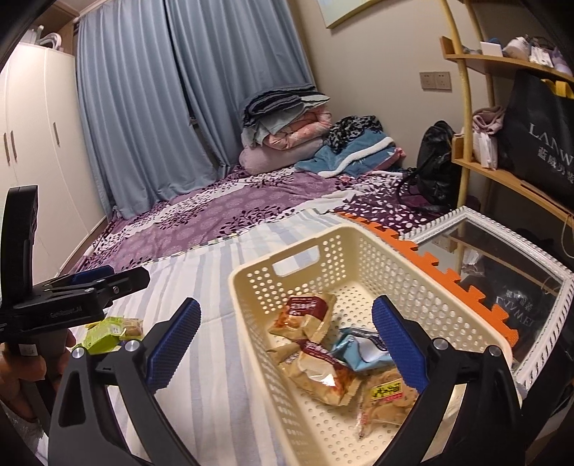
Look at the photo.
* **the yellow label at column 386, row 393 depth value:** 0.147 metres
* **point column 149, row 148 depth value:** 1.259 metres
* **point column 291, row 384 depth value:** 0.224 metres
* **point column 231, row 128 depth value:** 1.463 metres
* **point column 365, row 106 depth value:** 1.121 metres
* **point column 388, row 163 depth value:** 1.030 metres
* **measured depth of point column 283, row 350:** 0.211 metres
